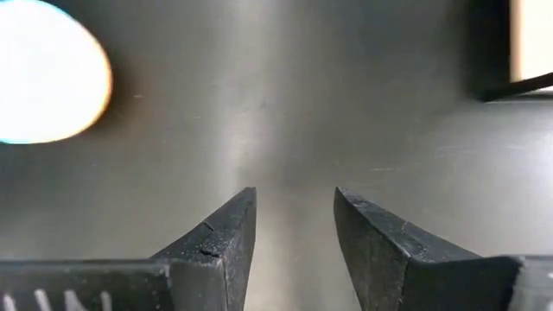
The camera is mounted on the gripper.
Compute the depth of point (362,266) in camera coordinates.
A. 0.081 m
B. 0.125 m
A.
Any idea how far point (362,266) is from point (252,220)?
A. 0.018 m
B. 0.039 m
B.
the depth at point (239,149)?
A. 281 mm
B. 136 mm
A.
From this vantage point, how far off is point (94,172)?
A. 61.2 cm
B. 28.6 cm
B.
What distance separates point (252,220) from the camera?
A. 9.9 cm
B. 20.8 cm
A.
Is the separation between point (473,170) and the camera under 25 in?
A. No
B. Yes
B.
